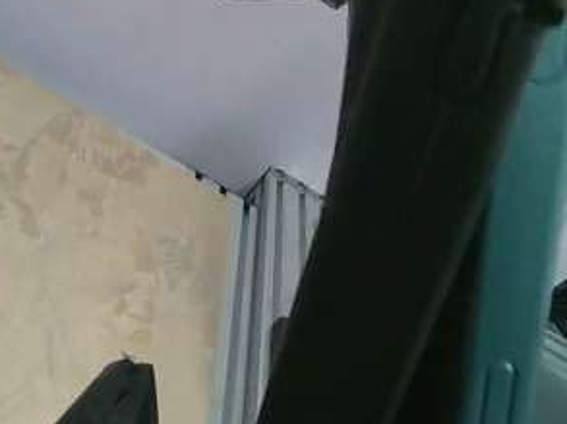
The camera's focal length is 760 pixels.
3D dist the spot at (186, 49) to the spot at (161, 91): 5.5 centimetres
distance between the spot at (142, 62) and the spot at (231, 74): 9.1 centimetres
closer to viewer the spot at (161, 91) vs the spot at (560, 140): the spot at (560, 140)
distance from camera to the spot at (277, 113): 78.7 centimetres
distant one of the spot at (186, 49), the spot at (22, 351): the spot at (186, 49)
